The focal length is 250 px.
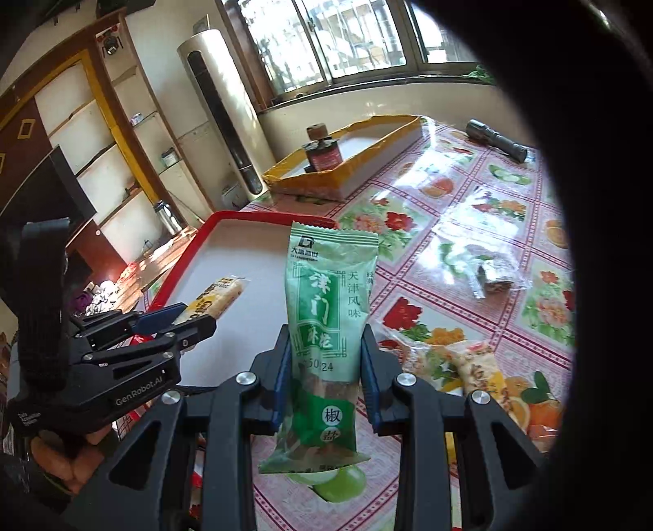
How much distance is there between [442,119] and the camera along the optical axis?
96.6 centimetres

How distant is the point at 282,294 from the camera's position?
10.09 inches

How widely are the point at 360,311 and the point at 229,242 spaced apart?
0.262m

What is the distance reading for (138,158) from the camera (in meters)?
1.396

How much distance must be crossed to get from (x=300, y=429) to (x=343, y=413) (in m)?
0.020

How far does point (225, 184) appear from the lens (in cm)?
204.9

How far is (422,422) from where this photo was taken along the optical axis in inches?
2.27

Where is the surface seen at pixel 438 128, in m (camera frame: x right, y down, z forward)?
(0.261, -0.323, 0.465)

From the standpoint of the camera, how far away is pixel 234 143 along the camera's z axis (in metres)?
1.671

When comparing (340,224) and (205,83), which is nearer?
(340,224)

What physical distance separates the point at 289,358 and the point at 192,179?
210.3 centimetres

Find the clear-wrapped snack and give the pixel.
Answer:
[494,278]

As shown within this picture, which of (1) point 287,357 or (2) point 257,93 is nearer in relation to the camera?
(1) point 287,357

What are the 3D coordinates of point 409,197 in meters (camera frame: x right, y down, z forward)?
(0.117, -0.099, 0.323)

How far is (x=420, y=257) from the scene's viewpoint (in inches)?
10.54

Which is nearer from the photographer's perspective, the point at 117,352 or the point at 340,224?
the point at 117,352

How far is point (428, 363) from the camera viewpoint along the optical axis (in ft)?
0.610

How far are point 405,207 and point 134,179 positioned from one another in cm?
207.8

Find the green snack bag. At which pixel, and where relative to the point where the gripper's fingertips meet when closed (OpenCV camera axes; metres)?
(327,327), offset (0.000, -0.011, -0.021)
